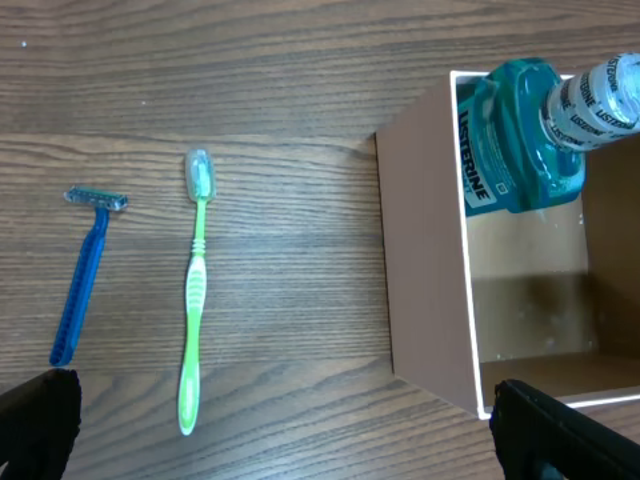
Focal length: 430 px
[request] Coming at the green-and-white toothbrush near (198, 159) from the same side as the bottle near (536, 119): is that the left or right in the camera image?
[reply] right
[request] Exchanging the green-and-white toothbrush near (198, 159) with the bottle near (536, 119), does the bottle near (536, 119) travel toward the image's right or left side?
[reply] left
